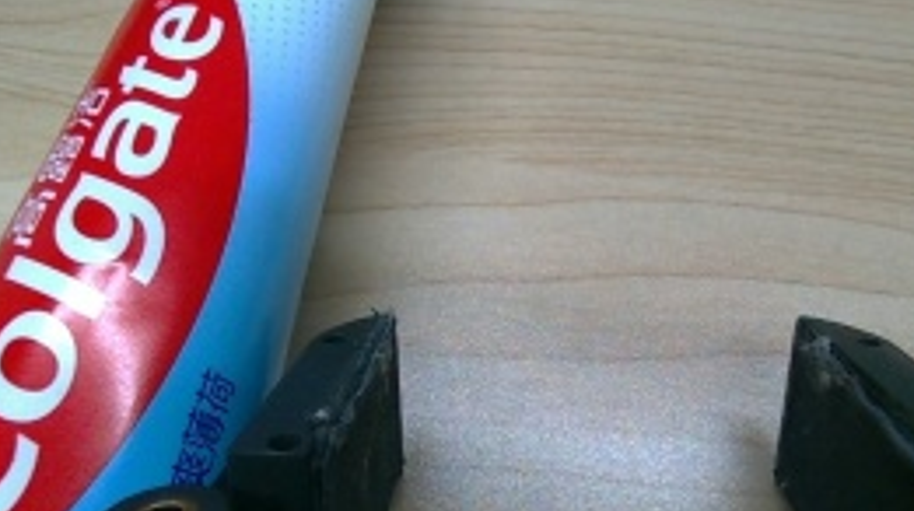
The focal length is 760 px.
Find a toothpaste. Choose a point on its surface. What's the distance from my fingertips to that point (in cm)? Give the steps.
Where the fingertips would meet: pixel (591, 394), depth ≈ 11.2 cm
Toothpaste: pixel (113, 355), depth ≈ 7.6 cm
Forward = object depth − fingertip depth = 7.6 − 11.2 = -3.6 cm
Right of the fingertips ≈ -5.1 cm
Down from the fingertips ≈ -0.6 cm
Distance = √(forward² + right² + down²) = √((-3.6)² + (-5.1)² + (-0.6)²) = 6.3 cm
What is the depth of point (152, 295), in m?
0.080
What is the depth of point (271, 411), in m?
0.076
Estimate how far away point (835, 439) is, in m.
0.082
